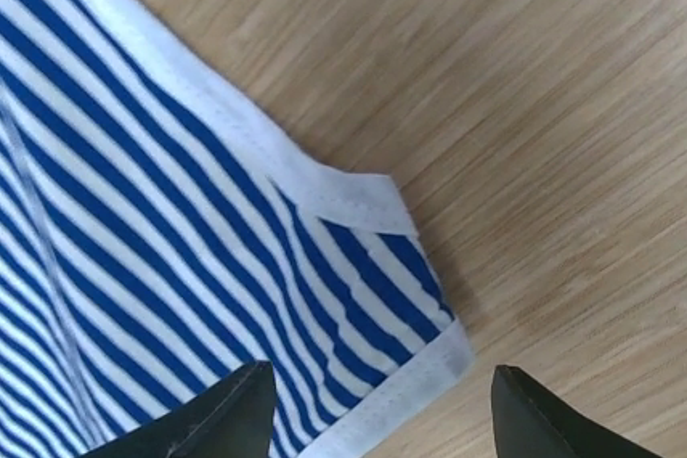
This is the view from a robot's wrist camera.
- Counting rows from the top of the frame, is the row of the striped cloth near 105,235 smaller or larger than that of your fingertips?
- Smaller.
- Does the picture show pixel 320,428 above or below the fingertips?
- Below.
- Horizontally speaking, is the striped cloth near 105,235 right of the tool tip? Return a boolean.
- False
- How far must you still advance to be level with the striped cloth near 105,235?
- Approx. 51mm.
